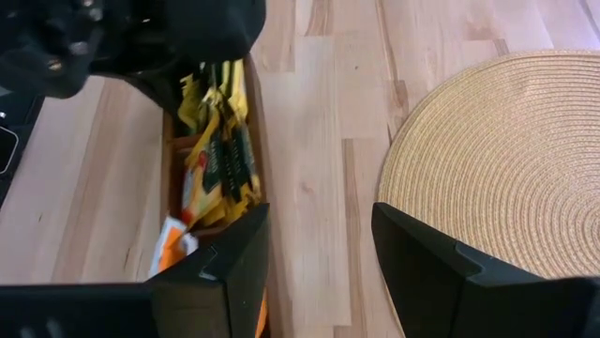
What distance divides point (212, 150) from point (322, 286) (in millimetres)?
132

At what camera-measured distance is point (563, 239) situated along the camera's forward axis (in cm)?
23.3

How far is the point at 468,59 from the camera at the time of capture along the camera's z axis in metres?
0.31

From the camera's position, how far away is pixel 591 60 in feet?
0.96

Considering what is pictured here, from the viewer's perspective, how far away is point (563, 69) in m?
0.29

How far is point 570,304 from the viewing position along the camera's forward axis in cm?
3.9

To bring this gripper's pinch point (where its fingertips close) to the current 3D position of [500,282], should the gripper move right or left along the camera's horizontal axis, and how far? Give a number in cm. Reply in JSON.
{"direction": "right", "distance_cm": 2.8}

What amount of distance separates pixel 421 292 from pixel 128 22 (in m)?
0.20

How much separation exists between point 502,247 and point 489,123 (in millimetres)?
111

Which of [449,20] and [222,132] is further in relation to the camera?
[449,20]

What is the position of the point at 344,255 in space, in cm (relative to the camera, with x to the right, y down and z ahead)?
(3.7, 7.0, 24.3)

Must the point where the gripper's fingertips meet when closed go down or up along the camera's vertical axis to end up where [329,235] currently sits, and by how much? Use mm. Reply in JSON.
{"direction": "down", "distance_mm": 37}

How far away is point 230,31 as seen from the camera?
0.15 metres

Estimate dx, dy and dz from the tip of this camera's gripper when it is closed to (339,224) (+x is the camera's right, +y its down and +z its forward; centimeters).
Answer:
(2.4, 2.9, 14.4)

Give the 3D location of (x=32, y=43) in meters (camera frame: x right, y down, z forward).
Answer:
(-0.114, -0.053, 0.130)

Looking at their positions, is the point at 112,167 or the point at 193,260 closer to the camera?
the point at 193,260

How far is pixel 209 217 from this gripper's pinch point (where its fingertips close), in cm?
11.3

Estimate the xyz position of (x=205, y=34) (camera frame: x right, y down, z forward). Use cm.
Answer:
(-4.7, -6.8, 15.6)

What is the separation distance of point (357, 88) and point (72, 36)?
232 mm

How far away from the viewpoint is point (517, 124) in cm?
27.3

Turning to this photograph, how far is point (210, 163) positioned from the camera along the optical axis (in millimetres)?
202

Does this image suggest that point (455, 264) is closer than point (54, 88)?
Yes

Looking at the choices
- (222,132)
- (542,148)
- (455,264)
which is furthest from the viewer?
(542,148)

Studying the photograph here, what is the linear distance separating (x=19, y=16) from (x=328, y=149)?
0.710 feet

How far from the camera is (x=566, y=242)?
23.2cm

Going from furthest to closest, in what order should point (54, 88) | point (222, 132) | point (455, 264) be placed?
1. point (222, 132)
2. point (54, 88)
3. point (455, 264)

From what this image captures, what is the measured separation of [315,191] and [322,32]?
0.18m
